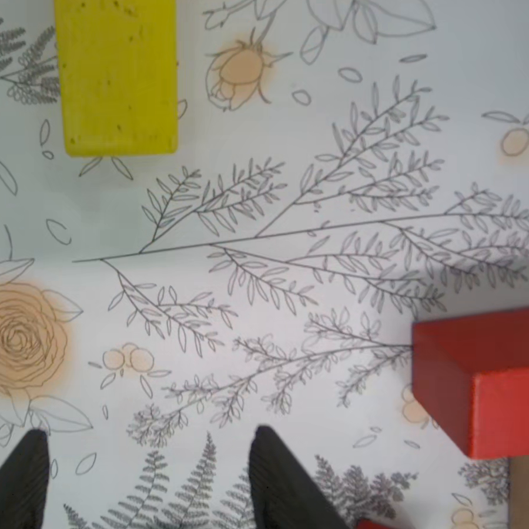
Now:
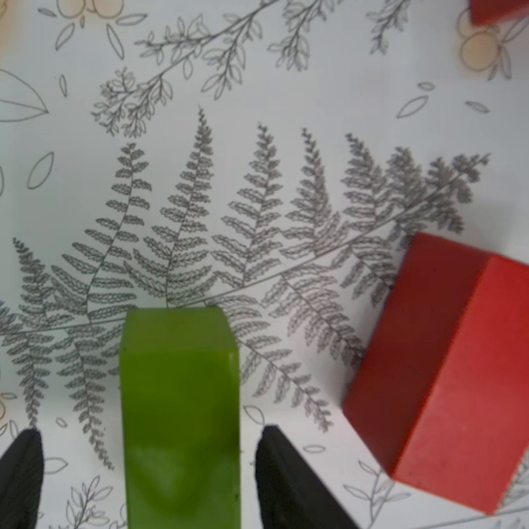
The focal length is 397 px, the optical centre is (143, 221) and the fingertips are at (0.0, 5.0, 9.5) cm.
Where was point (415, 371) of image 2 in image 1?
out of view
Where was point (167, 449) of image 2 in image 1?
out of view
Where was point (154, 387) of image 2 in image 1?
out of view
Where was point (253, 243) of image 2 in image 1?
[243, 517]
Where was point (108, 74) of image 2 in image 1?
[140, 407]
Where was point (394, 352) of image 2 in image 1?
out of view
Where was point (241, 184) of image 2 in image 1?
[236, 481]
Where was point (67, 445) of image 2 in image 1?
out of view
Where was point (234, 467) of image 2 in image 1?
out of view
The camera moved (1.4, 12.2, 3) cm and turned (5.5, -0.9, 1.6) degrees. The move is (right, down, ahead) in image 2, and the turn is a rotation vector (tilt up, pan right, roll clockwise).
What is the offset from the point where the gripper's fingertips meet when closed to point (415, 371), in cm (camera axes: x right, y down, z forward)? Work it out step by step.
In image 1: out of view, so can't triangulate
Depth ≈ 10.3 cm
Right of the camera ≈ 7.1 cm
Down from the camera ≈ 3.6 cm
Offset = (right, down, depth) - fingertips = (7.1, 3.6, 10.3) - (0.0, 5.0, 9.5) = (7.1, -1.4, 0.8) cm
Between the fingers? no
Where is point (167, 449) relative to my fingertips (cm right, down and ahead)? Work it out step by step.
In image 1: out of view, so can't triangulate
Depth ≈ 9.5 cm
Right of the camera ≈ 0.6 cm
Down from the camera ≈ 5.1 cm
Offset = (right, down, depth) - fingertips = (0.6, 5.1, 9.5) - (0.0, 5.0, 9.5) = (0.6, 0.1, 0.0) cm
Between the fingers? yes
